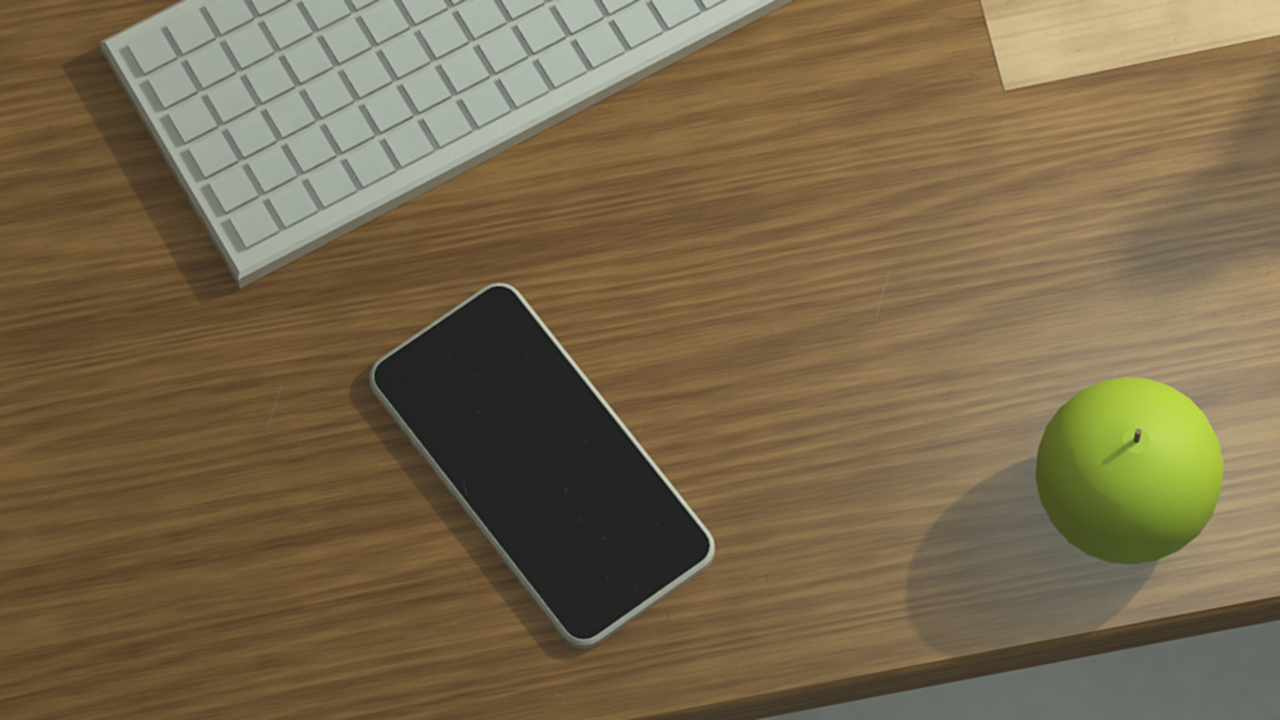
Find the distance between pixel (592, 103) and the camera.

216 cm.

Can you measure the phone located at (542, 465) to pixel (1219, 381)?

29 cm.

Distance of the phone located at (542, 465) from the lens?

209 cm.

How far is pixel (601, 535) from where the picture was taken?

208 cm.

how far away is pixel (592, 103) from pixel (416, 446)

18 cm.

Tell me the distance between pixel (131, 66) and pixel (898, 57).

34 cm.

